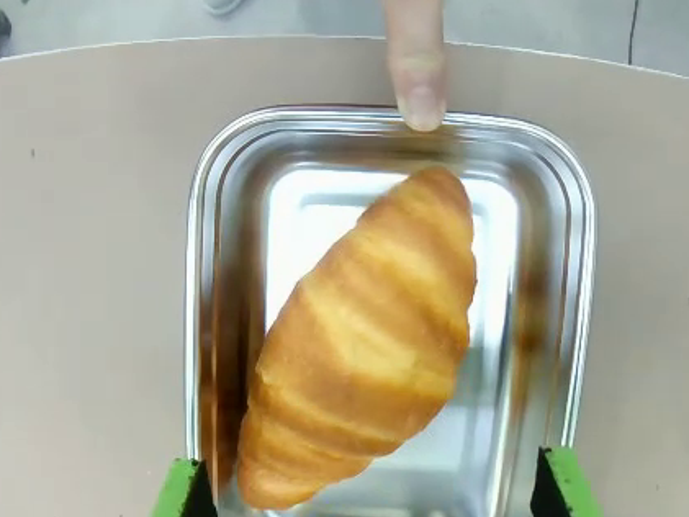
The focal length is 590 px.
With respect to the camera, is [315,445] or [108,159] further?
[108,159]

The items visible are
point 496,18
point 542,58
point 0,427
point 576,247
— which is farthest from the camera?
point 496,18

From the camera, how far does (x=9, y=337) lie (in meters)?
0.25

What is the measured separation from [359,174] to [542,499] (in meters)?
0.14

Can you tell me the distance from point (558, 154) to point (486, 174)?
48 mm

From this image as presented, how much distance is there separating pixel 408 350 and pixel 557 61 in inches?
5.25

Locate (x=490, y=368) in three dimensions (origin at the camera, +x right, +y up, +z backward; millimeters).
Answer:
(59, -44, -231)

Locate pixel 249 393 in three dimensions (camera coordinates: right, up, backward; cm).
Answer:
(-3.5, -4.9, -21.1)

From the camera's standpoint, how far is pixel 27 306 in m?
0.25

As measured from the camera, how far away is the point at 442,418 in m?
0.23

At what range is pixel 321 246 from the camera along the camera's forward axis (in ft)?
0.76

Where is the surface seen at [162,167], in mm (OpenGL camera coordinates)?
(-75, 39, -237)

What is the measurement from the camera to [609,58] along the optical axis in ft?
3.47

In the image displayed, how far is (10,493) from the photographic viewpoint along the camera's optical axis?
25.5 cm

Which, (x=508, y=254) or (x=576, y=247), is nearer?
(x=576, y=247)

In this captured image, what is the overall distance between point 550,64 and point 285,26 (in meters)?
1.03

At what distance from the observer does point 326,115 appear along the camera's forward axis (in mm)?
179

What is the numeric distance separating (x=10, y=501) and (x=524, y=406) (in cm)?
25.6

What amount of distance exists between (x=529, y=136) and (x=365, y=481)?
15.7 centimetres

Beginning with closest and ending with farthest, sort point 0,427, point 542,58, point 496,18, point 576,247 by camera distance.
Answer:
point 576,247, point 542,58, point 0,427, point 496,18

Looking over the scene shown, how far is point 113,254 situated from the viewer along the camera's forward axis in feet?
0.79

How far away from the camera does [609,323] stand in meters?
0.23

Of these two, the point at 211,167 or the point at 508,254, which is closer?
the point at 211,167
